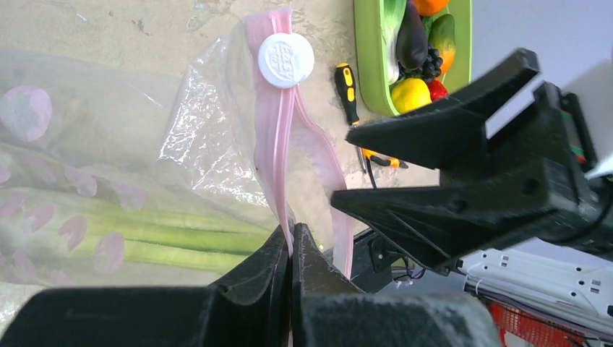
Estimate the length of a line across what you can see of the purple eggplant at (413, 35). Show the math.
Real size ~ 4.5 cm
Edge pixels: (397, 35), (426, 35)
Apparent size = 426 - 397 = 29 px
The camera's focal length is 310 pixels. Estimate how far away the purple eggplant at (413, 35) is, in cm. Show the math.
Depth = focal length * real size / apparent size = 310 * 4.5 / 29 = 48.1 cm
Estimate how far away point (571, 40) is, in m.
0.59
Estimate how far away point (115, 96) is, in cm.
33.3
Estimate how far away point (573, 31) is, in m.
0.58
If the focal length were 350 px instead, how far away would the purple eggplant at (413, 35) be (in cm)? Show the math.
Depth = focal length * real size / apparent size = 350 * 4.5 / 29 = 54.3 cm
